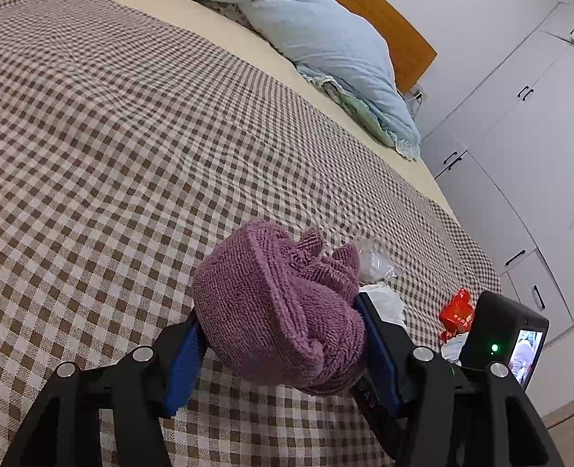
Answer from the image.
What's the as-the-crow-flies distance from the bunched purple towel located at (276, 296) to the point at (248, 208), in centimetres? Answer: 16.9 centimetres
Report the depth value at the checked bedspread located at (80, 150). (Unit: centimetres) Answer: 16.4 centimetres
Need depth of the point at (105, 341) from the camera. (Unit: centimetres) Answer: 11.5 centimetres
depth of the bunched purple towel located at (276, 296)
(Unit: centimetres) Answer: 8.8 centimetres
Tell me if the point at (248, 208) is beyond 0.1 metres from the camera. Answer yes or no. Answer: Yes
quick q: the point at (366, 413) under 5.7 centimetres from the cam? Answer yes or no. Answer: No
